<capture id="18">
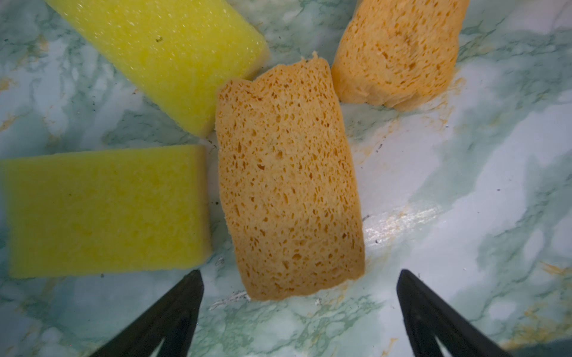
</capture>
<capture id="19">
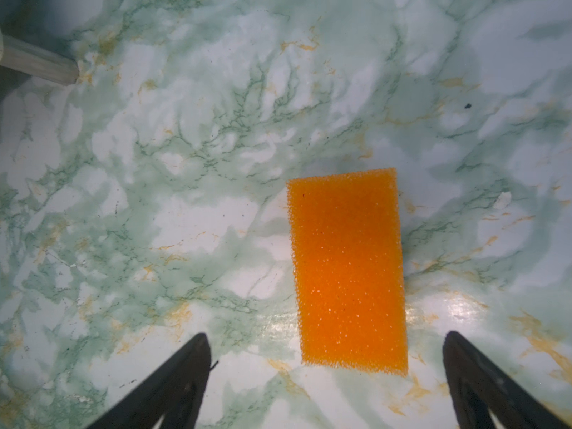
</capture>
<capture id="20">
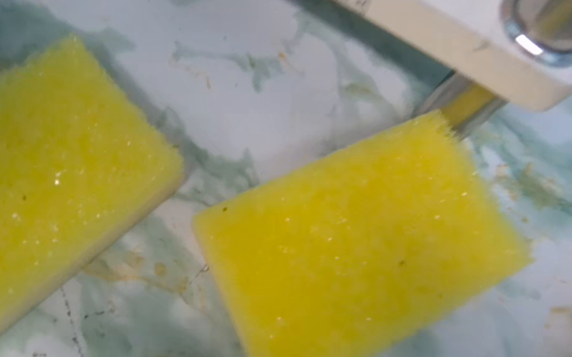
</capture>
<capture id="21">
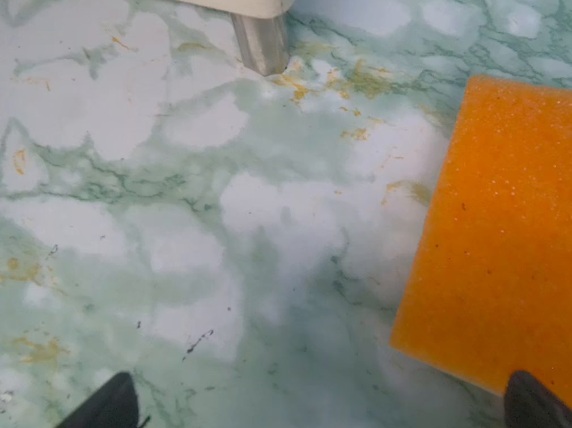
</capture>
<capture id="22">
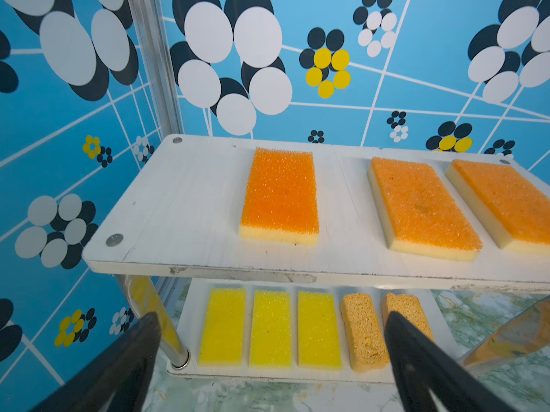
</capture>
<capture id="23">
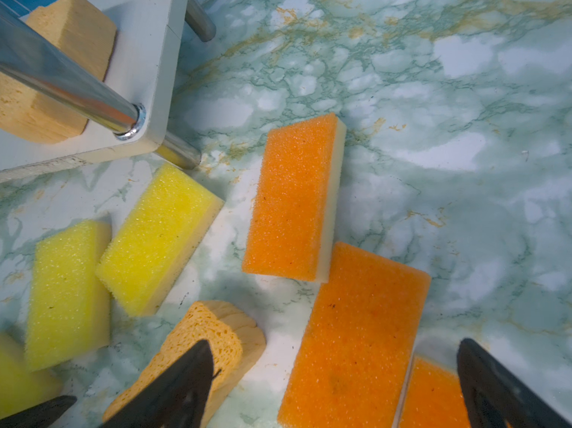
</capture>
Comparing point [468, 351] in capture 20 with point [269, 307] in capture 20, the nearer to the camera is point [269, 307] in capture 20.
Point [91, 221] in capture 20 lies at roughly 13.7 centimeters from the camera.
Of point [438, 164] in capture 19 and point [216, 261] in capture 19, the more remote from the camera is point [216, 261] in capture 19.
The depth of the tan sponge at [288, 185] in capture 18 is 10.3 centimeters.
